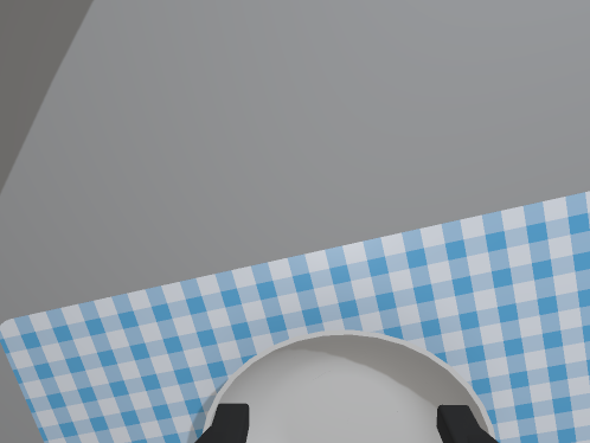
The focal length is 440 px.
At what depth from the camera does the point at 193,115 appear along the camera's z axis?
0.835ft

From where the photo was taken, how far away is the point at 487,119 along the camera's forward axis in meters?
0.242

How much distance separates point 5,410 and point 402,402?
277 millimetres

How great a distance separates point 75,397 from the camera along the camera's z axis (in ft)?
1.020

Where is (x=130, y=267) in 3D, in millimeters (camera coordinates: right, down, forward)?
(-105, 29, 282)

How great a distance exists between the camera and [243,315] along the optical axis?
0.285 meters

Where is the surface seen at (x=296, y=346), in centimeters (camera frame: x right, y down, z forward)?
(0.1, 7.4, 26.1)

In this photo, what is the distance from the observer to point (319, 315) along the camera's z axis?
28.1 cm

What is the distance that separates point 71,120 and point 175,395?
0.626ft

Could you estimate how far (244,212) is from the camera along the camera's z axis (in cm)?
26.7

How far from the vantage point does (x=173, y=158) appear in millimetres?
262

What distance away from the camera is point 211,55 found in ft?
0.803

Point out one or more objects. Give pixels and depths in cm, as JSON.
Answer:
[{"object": "bowl", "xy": [346, 415], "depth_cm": 29.3}]

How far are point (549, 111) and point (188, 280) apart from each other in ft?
0.768
